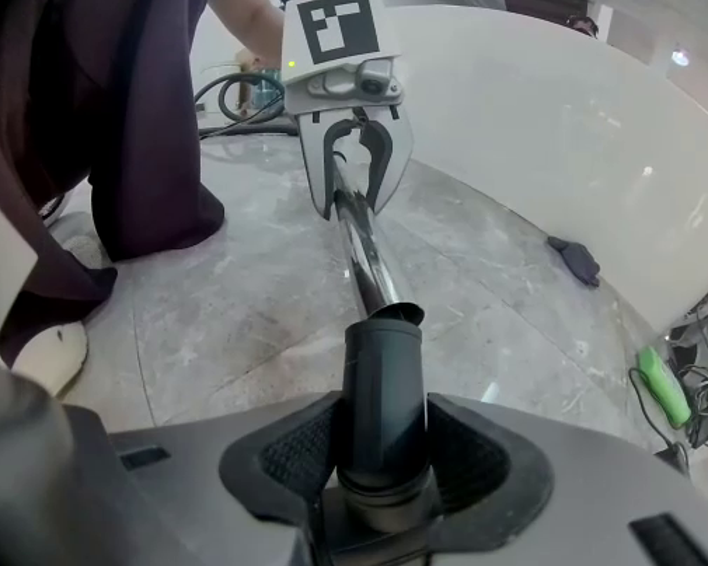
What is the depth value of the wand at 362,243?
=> About 14.2 cm
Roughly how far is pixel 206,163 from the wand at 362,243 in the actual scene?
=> About 65.1 cm
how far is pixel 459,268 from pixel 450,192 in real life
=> About 33.9 cm
